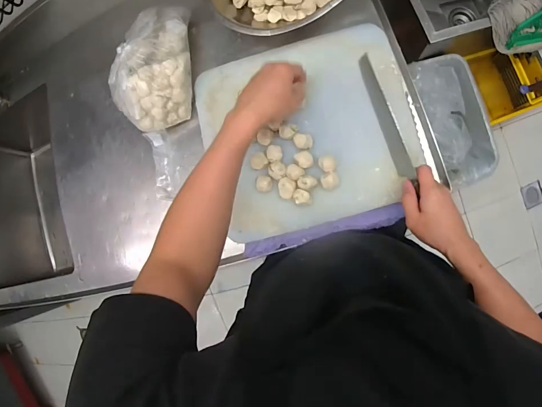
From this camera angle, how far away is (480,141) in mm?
921

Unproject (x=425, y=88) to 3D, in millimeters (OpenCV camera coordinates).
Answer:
(459, -342, 938)

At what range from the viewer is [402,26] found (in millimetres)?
927

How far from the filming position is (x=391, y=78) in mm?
585

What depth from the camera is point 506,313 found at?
379 millimetres

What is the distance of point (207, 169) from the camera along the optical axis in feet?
1.449

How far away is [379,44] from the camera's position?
583mm

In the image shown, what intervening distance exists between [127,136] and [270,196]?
0.357 meters

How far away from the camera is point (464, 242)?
0.446 metres

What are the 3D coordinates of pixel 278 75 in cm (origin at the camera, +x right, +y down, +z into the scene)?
(0.7, -18.2, 48.0)

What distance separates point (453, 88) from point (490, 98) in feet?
1.520

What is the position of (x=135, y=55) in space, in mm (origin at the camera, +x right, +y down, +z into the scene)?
(-272, -263, 593)

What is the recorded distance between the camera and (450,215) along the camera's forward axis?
0.454 m

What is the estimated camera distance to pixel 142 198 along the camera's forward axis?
727 mm

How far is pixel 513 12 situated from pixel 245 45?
69.1cm
